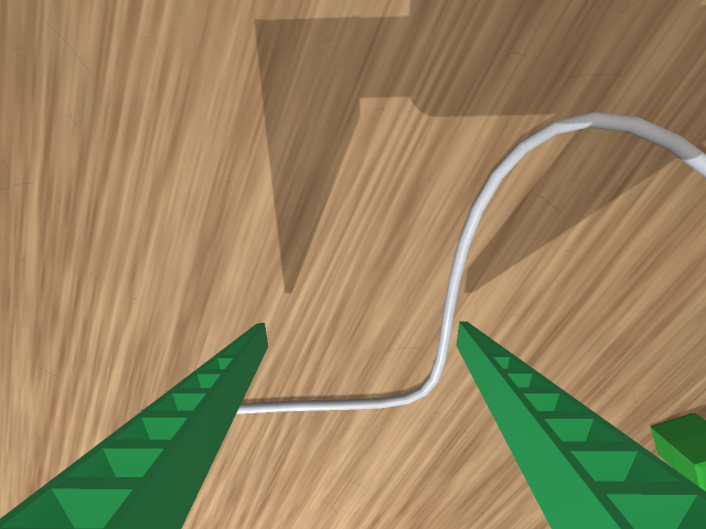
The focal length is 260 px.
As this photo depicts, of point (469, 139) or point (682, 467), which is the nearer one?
point (469, 139)

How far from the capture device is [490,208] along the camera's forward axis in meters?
0.139

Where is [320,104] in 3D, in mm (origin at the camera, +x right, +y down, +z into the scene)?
(-16, -78, 127)

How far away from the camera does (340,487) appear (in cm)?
20.7

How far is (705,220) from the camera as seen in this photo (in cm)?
13.7

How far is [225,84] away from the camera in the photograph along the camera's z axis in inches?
4.95

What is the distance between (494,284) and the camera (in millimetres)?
152

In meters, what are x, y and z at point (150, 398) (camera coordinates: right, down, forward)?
(-0.144, 0.095, 0.186)

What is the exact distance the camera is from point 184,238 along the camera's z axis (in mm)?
150

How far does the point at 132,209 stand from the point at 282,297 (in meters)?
0.095

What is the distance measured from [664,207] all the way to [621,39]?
85mm

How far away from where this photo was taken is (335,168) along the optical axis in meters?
0.135

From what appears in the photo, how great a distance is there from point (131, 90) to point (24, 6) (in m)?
0.053

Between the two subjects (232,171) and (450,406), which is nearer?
(232,171)

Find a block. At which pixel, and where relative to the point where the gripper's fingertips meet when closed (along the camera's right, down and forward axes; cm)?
(683, 445), offset (20.1, 7.7, 2.9)

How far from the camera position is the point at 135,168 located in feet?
0.455

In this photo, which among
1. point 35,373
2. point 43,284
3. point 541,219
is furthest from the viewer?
point 35,373

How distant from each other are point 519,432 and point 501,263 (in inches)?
3.57
